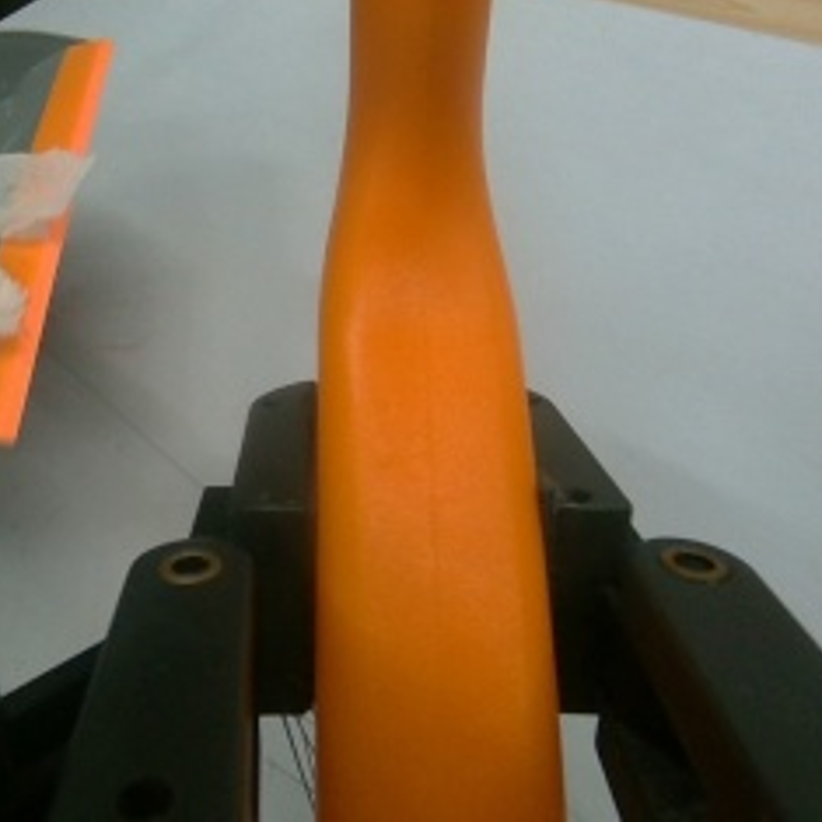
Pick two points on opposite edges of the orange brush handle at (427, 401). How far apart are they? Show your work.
Real size ≈ 2.3 cm
Opposite edges: (318, 405), (524, 399)
Apparent size = √((524 - 318)² + (405 - 399)²) = 206 px
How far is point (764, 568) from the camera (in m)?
0.19
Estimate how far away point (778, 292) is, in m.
0.24
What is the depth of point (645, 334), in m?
0.24
